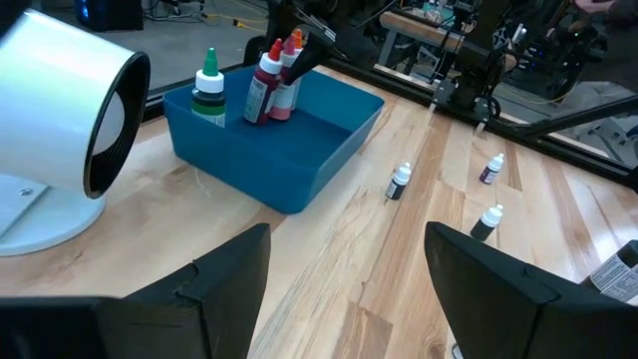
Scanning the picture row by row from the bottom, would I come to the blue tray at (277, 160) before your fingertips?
no
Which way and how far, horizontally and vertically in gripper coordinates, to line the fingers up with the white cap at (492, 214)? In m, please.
0.183 metres right / 0.103 metres down
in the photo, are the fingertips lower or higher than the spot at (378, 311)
higher
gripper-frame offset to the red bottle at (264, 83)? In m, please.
0.086 metres left / 0.034 metres up / 0.349 metres forward
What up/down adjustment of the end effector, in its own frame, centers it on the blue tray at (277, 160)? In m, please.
0.027 metres down
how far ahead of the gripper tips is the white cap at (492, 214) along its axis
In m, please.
0.233 metres
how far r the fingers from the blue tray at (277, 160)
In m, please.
0.199 metres
